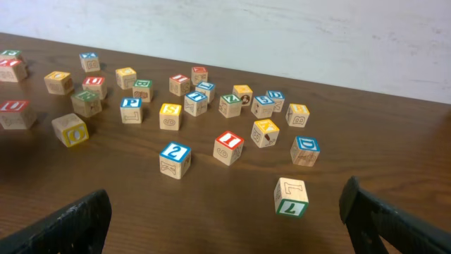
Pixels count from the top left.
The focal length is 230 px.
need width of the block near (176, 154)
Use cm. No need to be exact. About 4 centimetres.
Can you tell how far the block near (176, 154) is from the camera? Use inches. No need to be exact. About 11 inches.
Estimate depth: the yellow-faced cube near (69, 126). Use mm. About 294 millimetres.
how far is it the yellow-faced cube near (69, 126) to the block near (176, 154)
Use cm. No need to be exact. About 15 centimetres.
